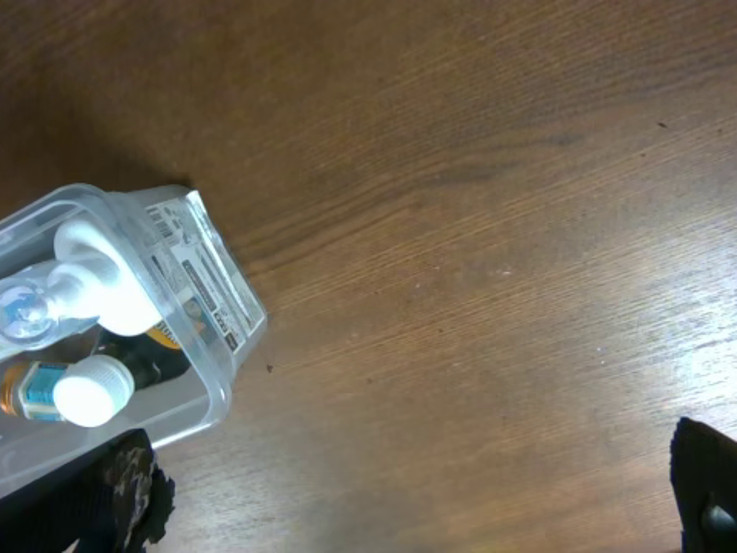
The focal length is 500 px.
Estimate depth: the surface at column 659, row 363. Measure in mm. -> 310 millimeters
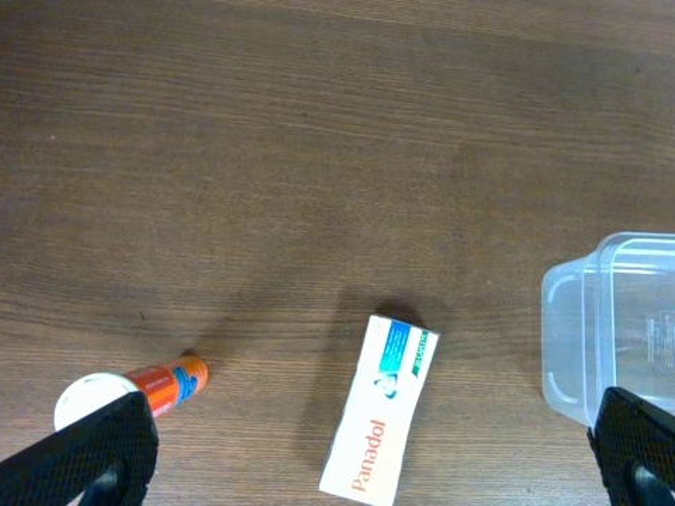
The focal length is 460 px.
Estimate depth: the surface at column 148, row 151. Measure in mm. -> 360 millimeters
